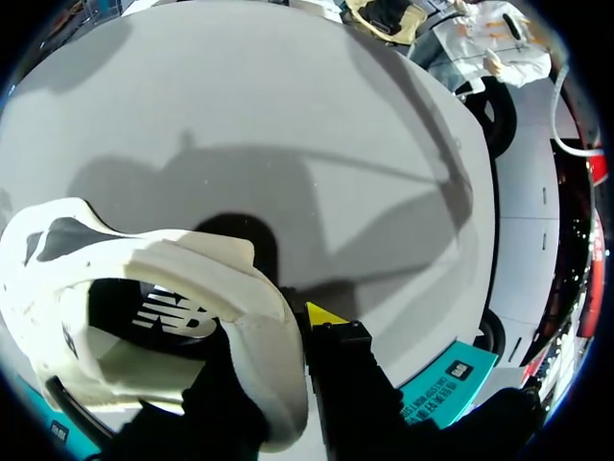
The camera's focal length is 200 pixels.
| distant one of the spot at pixel column 215, row 224, the shoe at column 144, row 279 | the spot at pixel column 215, row 224 |
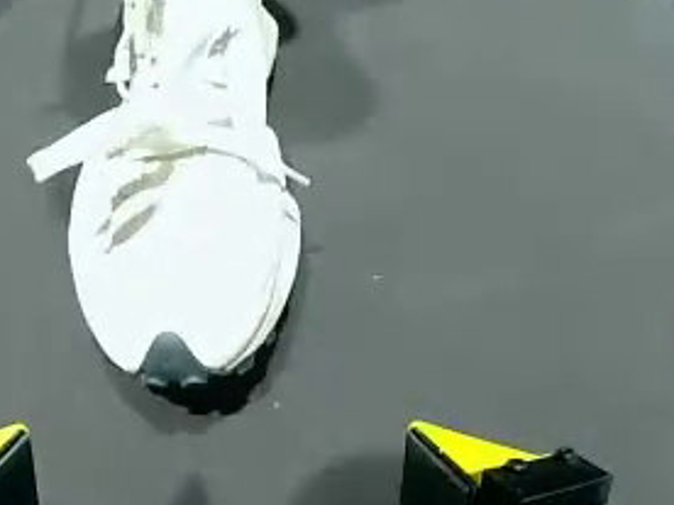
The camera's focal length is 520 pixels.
| distant one of the sneaker at column 186, row 211, the spot at pixel column 570, row 484 | the sneaker at column 186, row 211 |
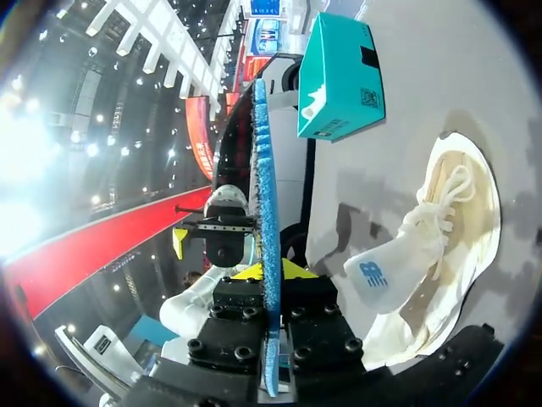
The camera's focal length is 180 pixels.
| distant one of the spot at pixel column 154, row 133, the spot at pixel column 239, row 75 | the spot at pixel column 239, row 75 |
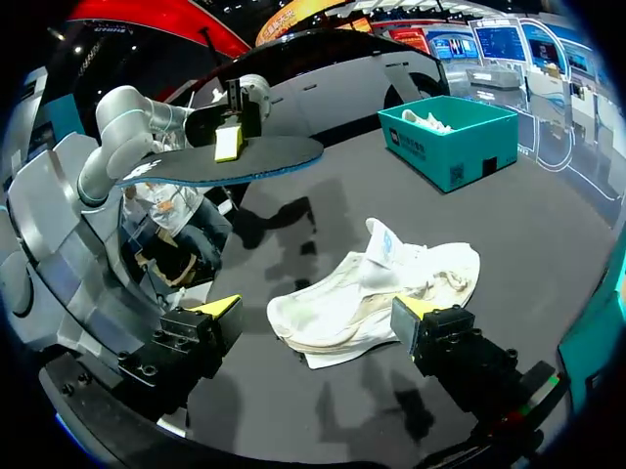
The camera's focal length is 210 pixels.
| distant one of the spot at pixel column 148, row 235, the insole at column 237, row 164 | the spot at pixel column 148, row 235 |
